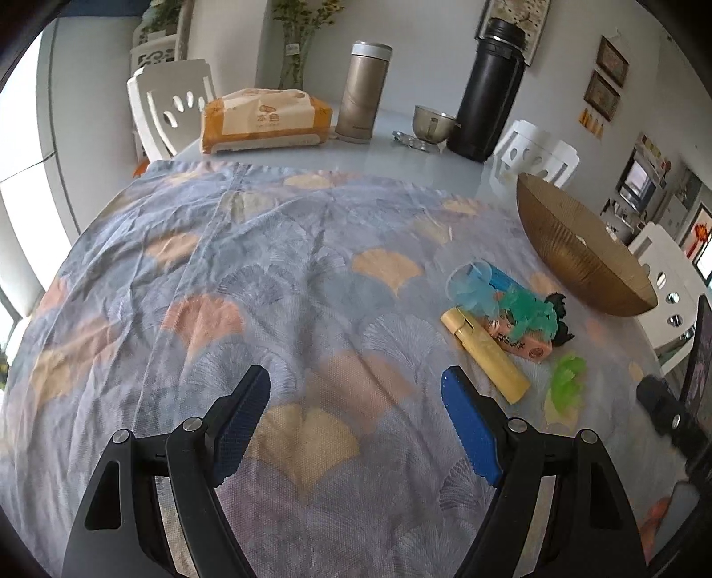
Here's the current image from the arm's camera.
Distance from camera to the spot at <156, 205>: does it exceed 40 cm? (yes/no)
no
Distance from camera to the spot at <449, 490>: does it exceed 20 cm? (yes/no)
no
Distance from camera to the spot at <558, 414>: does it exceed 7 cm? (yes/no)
yes
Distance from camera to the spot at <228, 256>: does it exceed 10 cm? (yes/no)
yes
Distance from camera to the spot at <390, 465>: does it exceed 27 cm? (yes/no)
no
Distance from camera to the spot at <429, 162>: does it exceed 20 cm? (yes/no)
yes
